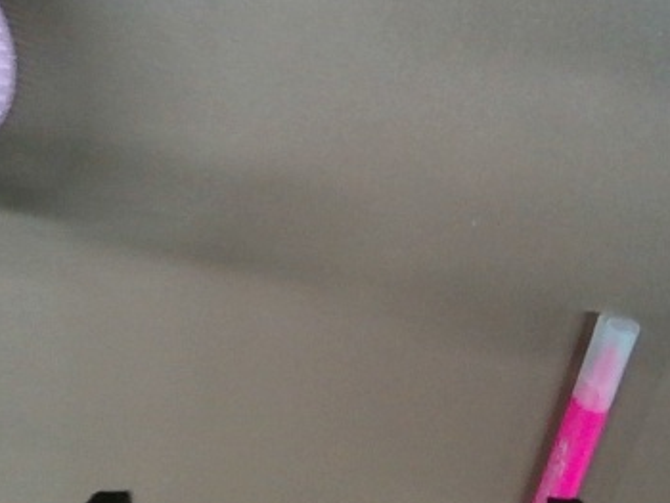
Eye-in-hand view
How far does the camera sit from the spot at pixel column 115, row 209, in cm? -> about 27.5 cm
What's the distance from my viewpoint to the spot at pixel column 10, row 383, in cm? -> about 31.5 cm
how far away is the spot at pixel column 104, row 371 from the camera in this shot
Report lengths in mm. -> about 307 mm
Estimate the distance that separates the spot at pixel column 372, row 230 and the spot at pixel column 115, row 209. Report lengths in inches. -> about 3.7 in
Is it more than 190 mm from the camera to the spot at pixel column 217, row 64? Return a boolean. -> true
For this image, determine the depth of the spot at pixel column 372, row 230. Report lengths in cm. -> about 26.6 cm
